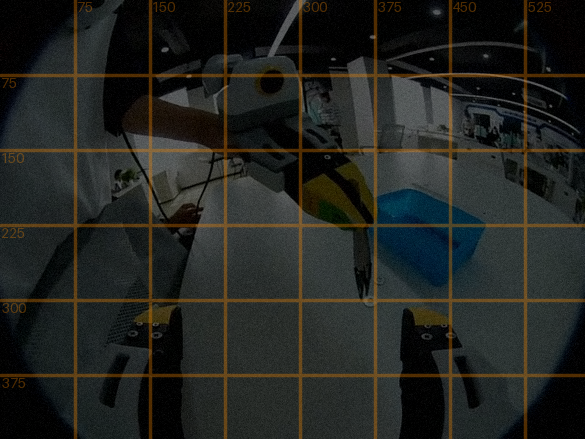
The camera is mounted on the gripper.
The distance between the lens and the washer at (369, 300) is 7.2 inches.
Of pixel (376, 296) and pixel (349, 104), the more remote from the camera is pixel (349, 104).
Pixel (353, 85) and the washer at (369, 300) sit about 188.5 inches from each other.
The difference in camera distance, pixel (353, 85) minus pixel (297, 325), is 129.1 inches.
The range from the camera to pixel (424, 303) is 6.3 inches.
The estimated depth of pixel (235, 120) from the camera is 5.6 inches.
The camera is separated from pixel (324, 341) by 5.9 inches.
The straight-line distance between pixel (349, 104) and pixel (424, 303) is 194.8 inches.
